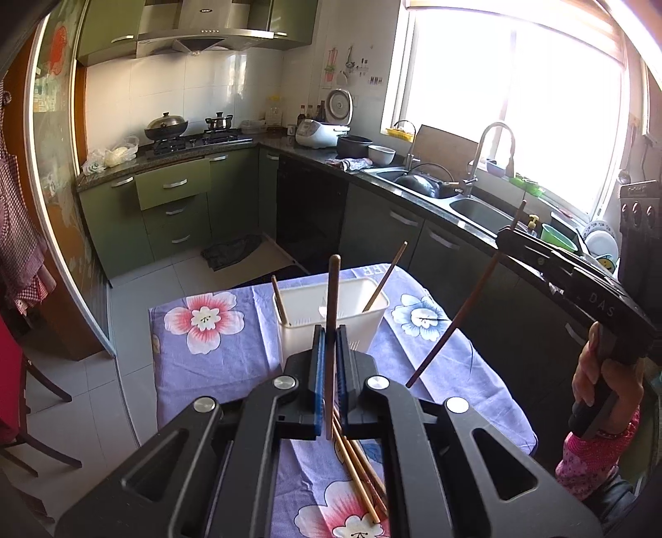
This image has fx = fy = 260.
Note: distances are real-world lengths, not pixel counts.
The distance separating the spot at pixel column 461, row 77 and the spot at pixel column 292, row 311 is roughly 159 cm.
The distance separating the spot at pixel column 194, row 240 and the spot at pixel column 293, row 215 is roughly 77 cm.
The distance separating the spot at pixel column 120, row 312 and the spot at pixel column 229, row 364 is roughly 142 cm.
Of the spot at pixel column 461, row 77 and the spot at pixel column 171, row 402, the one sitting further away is the spot at pixel column 461, row 77.
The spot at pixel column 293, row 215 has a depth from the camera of 153 cm.
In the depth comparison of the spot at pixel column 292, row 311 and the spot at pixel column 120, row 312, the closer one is the spot at pixel column 292, row 311.
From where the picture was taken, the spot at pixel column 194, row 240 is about 165 cm away.
